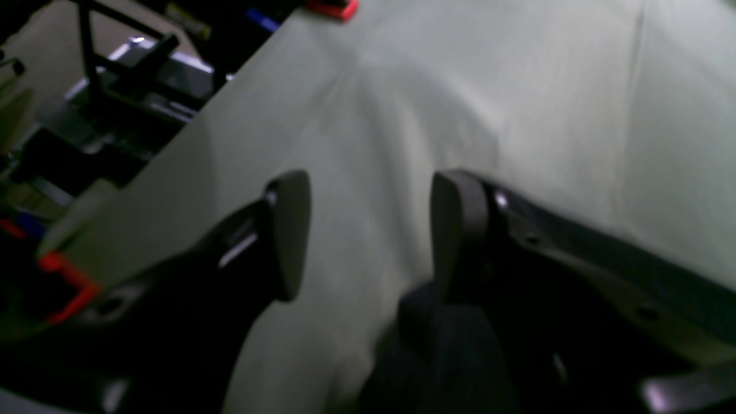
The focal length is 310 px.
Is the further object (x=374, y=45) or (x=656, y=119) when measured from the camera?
(x=374, y=45)

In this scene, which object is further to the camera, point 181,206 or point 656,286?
point 181,206

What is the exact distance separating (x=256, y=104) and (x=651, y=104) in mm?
345

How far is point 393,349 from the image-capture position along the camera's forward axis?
0.184 metres

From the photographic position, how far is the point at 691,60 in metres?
0.284

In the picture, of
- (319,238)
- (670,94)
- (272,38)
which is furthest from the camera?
(272,38)

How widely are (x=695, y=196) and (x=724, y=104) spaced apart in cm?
11.0

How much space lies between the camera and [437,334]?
0.186 meters

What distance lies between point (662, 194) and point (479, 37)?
21.5cm

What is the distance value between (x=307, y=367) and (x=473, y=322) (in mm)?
102

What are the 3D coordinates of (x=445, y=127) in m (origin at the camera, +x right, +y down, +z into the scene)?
(0.060, -0.070, 0.263)

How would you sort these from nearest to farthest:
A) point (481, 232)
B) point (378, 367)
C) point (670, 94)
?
point (481, 232) → point (378, 367) → point (670, 94)

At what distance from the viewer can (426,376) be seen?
0.578ft

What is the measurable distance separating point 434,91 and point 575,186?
0.463 ft

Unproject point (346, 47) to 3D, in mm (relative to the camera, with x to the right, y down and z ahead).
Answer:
(-29, -168, 321)

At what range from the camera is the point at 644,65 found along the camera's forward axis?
0.284 m

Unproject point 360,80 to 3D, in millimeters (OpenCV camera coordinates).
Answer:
(-13, -124, 296)

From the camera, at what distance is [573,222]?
0.215 meters

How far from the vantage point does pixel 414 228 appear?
8.67 inches

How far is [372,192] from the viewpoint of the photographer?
237 millimetres

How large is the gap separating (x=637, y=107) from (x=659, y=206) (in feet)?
0.320

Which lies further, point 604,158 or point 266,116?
point 266,116

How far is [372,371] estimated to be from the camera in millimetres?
179
